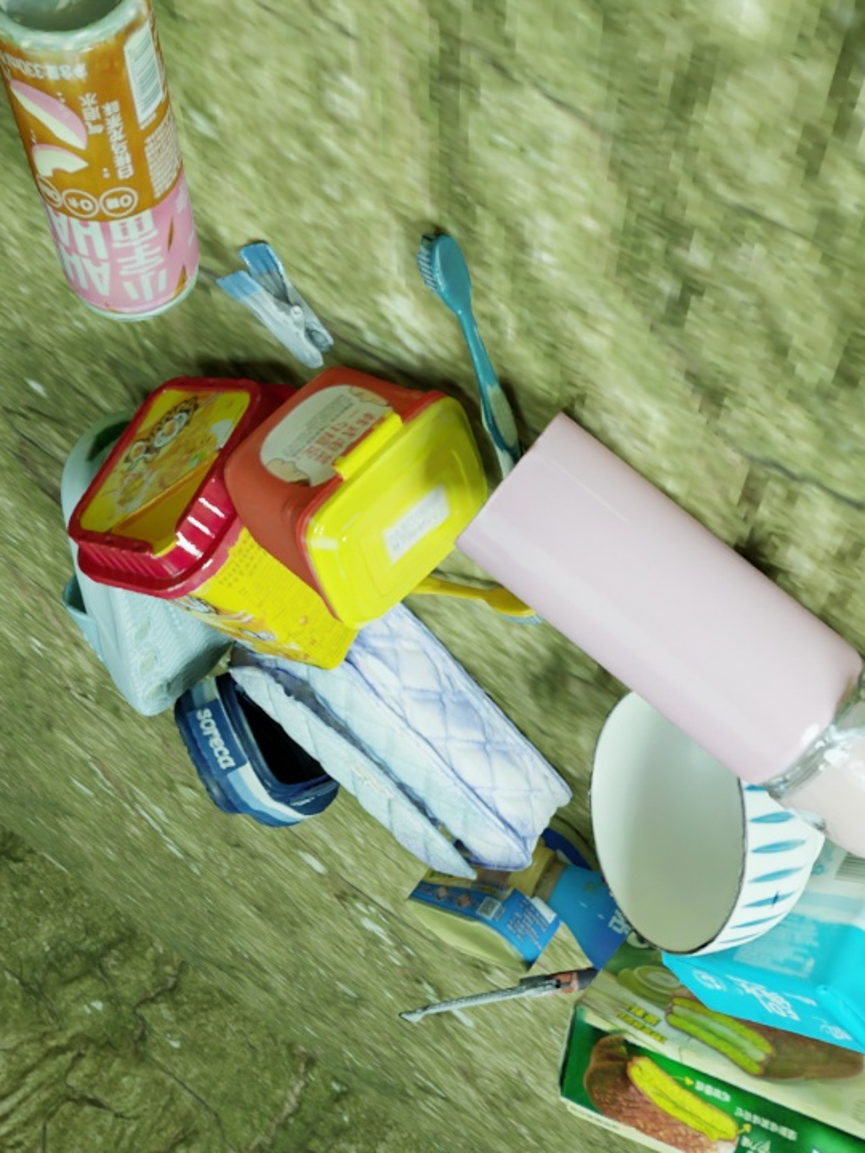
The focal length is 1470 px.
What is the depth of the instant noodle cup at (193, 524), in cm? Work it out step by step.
Endpoints: (252, 379), (252, 648)
True size ≈ 13.1 cm
Size in pixels = 648 − 379 = 269 px
Depth = focal length × true size ÷ size in pixels = 1470 × 13.1 ÷ 269 = 71.6 cm
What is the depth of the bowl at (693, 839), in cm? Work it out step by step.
Endpoints: (596, 747), (799, 898)
True size ≈ 10.9 cm
Size in pixels = √((799 − 596)² + (898 − 747)²) = 253 px
Depth = focal length × true size ÷ size in pixels = 1470 × 10.9 ÷ 253 = 63.3 cm
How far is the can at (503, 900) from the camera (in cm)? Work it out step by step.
Endpoints: (407, 904), (615, 905)
True size ≈ 13.0 cm
Size in pixels = √((615 − 407)² + (905 − 904)²) = 208 px
Depth = focal length × true size ÷ size in pixels = 1470 × 13.0 ÷ 208 = 91.9 cm
